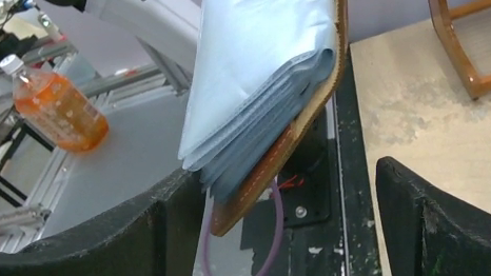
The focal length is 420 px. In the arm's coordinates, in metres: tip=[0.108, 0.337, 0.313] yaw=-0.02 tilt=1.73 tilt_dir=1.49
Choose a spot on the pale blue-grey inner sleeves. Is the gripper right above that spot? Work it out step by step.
Pale blue-grey inner sleeves: at (254, 64)
Going straight down, the gripper lands at: (289, 165)
Offset right in the image ≈ 0.006 m (as if seen from straight overhead; perspective puts the point's pixel left of the landing spot)
Offset up in the image ≈ 0.002 m
Image right, in the arm's axes = (cos(yaw), sin(yaw)) = (cos(-0.02), sin(-0.02)) = (1.000, -0.020)
Image up, in the arm's axes = (-sin(yaw), cos(yaw)) = (0.020, 1.000)
Move = offset right * image right + offset up * image up = 0.006 * (1.000, -0.020) + 0.002 * (0.020, 1.000) = (0.006, 0.002) m
New position = tip + move = (0.108, 0.337) + (0.006, 0.002) = (0.114, 0.339) m
Length of the move = sqrt(0.006^2 + 0.002^2) = 0.006 m
Lined up (within 0.02 m)? 0.006 < 0.02, so yes
